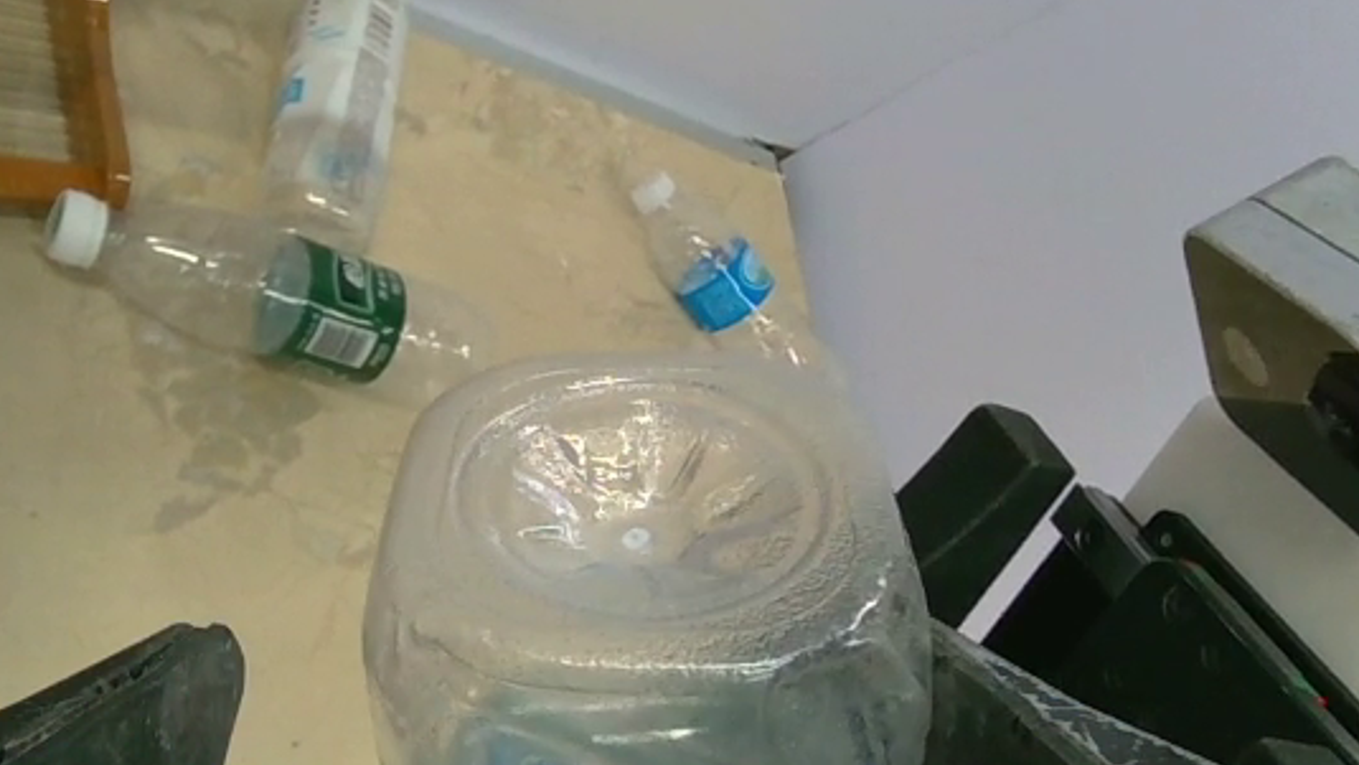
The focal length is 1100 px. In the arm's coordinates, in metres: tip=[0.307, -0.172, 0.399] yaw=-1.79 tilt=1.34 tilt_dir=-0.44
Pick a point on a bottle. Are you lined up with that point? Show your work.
Bottle: at (270, 298)
Where the gripper would land if it went straight down: (558, 640)
Gap right in the picture ≈ 0.093 m, after correcting for the viewing angle (in raw pixels, the point is left of the landing spot)
Gap up in the picture ≈ 0.248 m
Picture right, in the arm's axes = (cos(yaw), sin(yaw)) = (cos(-1.79), sin(-1.79)) = (-0.217, -0.976)
Picture up, in the arm's axes = (-sin(yaw), cos(yaw)) = (0.976, -0.217)
Move = gap right · picture right + gap up · picture up = 0.093 · (-0.217, -0.976) + 0.248 · (0.976, -0.217) = (0.222, -0.145) m
Target = tip + move = (0.307, -0.172) + (0.222, -0.145) = (0.529, -0.317) m
Length of the move = √(0.222² + (-0.145)²) = 0.265 m
Lined up (within 0.02 m)? 0.265 ≥ 0.02, so no
